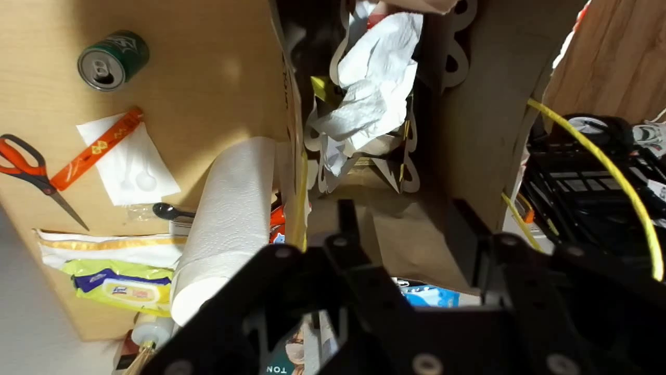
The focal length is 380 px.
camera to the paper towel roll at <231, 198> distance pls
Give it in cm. 51.1 cm, roughly.
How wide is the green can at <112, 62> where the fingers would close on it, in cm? It's about 6.0 cm across.
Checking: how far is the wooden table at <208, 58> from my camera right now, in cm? Maybe 57.3 cm.
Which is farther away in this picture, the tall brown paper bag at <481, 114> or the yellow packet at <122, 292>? My answer is the yellow packet.
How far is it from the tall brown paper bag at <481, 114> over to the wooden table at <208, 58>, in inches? Approximately 16.4 in.
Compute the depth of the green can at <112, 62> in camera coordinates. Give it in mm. Its depth is about 467 mm.
